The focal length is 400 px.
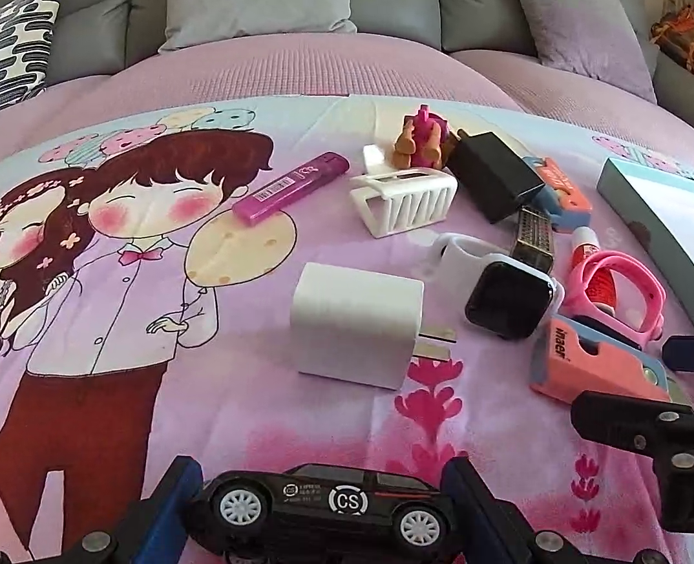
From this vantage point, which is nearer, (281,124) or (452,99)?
(281,124)

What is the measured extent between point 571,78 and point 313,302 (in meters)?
0.858

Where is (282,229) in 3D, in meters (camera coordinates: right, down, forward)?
(-0.036, -0.030, 0.219)

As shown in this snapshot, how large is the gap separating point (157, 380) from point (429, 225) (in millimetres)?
168

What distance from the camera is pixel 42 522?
0.093 metres

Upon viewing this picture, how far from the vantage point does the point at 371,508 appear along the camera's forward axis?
0.274ft

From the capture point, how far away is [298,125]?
0.318m

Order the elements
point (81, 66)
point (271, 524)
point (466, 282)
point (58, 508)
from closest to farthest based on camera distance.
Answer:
point (271, 524), point (58, 508), point (466, 282), point (81, 66)

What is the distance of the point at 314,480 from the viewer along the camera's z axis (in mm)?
89

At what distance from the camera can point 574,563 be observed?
0.055m

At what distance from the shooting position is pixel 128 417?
0.428 ft

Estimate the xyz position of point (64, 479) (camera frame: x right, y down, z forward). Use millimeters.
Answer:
(-107, 69, 108)

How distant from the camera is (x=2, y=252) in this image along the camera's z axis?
20.0cm

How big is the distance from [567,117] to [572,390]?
21.25 inches

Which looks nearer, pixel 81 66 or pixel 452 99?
pixel 452 99

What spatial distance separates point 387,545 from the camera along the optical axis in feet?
0.258

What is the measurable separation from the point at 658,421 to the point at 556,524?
2.05 inches

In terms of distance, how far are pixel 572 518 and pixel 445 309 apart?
106 millimetres

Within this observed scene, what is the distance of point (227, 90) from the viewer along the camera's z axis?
443 millimetres

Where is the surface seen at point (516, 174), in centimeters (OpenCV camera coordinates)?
(10.6, -7.1, 22.8)

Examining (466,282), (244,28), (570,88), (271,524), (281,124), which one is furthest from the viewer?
(244,28)

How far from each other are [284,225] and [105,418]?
138 mm

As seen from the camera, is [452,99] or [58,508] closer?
[58,508]
